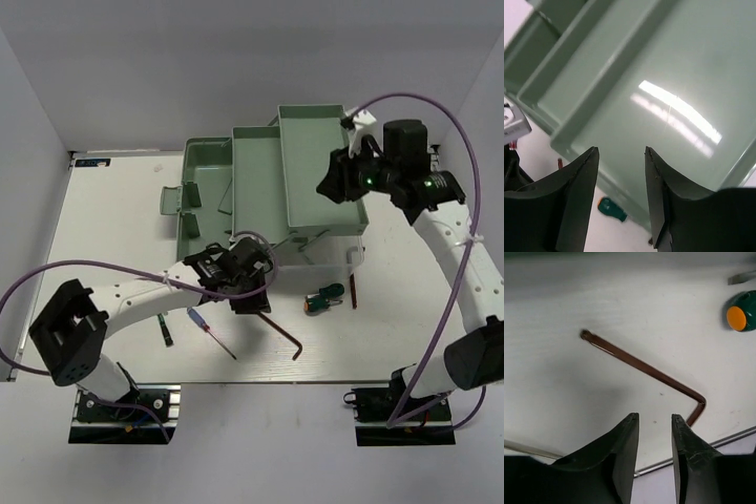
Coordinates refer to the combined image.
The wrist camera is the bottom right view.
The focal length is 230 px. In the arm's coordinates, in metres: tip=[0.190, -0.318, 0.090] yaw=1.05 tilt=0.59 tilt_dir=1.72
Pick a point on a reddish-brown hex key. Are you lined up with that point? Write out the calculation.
Reddish-brown hex key: at (650, 369)
Spot straight below the gripper: (618, 373)
Offset right in the picture ~ 0.030 m
Offset up in the picture ~ -0.001 m
Picture right, in the arm's axes = (cos(yaw), sin(yaw)) = (cos(1.05), sin(1.05)) = (0.498, 0.867)
Picture up, in the arm's axes = (-sin(yaw), cos(yaw)) = (-0.867, 0.498)
Move = offset right * picture right + offset up * picture up = 0.030 * (0.498, 0.867) + (-0.001) * (-0.867, 0.498) = (0.016, 0.026) m
New position = tip + move = (0.190, -0.318) + (0.016, 0.026) = (0.206, -0.292) m
Length of the move = sqrt(0.016**2 + 0.026**2) = 0.031 m
Lined up (within 0.02 m)? 0.031 >= 0.02, so no
